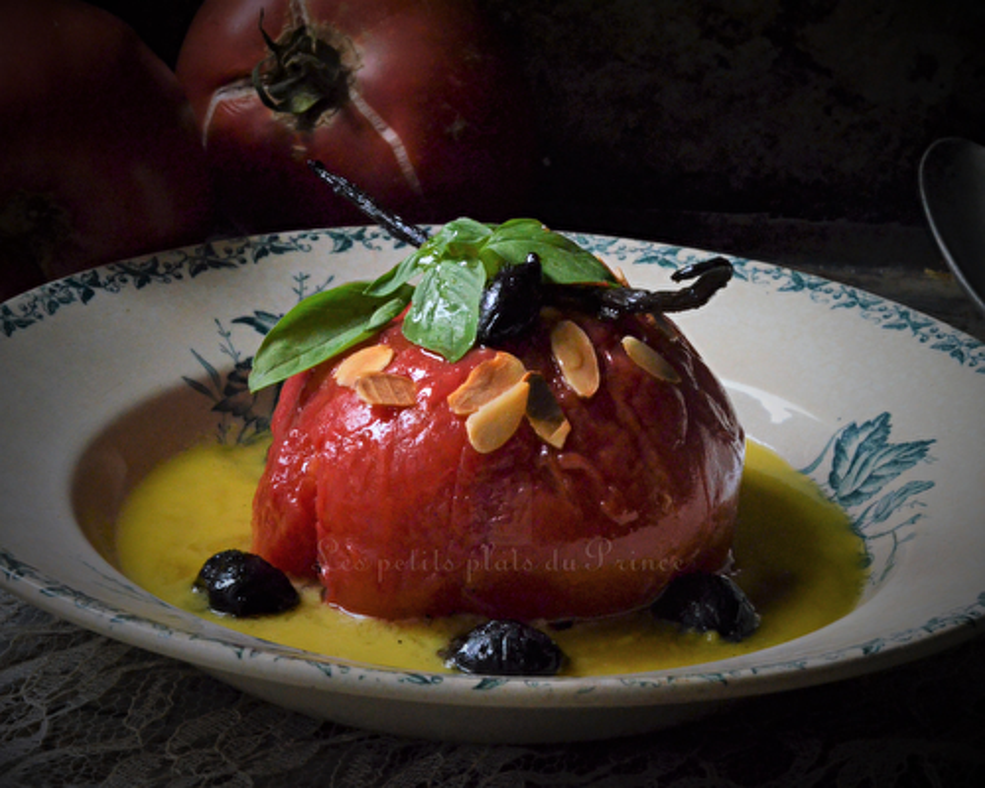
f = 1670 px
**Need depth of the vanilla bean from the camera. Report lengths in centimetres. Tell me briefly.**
Roughly 36.9 cm.

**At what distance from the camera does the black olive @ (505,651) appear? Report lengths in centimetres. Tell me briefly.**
Roughly 30.7 cm from the viewpoint.

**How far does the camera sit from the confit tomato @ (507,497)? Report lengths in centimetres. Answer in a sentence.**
The camera is 32.4 cm from the confit tomato @ (507,497).

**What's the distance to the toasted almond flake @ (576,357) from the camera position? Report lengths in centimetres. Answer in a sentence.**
The camera is 33.4 cm from the toasted almond flake @ (576,357).

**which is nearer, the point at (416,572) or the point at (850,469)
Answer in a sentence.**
The nearer one is the point at (416,572).

